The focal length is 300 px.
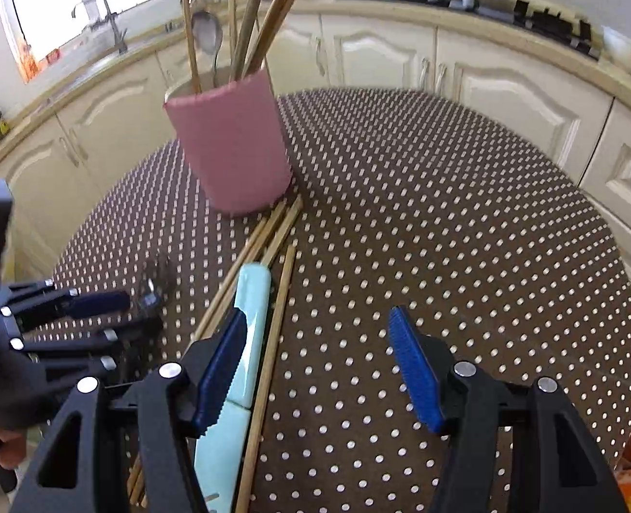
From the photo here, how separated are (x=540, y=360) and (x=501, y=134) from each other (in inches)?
10.31

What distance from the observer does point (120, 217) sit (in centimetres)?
28.0

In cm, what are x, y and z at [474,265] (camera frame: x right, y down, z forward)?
(11.2, 0.8, 19.1)

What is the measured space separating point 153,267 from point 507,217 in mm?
301

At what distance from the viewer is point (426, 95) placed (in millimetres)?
349

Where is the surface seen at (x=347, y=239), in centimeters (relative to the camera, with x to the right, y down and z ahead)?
(2.4, -1.2, 22.0)

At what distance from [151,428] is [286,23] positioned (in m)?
1.158

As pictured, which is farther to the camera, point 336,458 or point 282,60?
point 282,60

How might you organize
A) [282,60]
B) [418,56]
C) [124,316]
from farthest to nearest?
1. [282,60]
2. [418,56]
3. [124,316]

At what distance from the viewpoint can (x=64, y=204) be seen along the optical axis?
2.832ft

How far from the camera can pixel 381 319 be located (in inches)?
7.06

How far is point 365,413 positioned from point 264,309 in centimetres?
8.6

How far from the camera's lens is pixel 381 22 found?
0.568 m

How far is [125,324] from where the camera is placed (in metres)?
0.153

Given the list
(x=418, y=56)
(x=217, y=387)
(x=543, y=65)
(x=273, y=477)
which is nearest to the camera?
(x=217, y=387)

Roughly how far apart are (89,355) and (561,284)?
0.302 meters

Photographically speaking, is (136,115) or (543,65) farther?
(136,115)

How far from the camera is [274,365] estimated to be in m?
0.171

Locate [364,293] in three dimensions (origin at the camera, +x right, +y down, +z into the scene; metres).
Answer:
(0.032, 0.024, 0.192)

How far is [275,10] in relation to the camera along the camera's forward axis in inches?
5.66

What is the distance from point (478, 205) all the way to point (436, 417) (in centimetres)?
20.8

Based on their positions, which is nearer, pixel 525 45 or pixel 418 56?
pixel 525 45

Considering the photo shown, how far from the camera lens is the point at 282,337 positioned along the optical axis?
0.181 metres
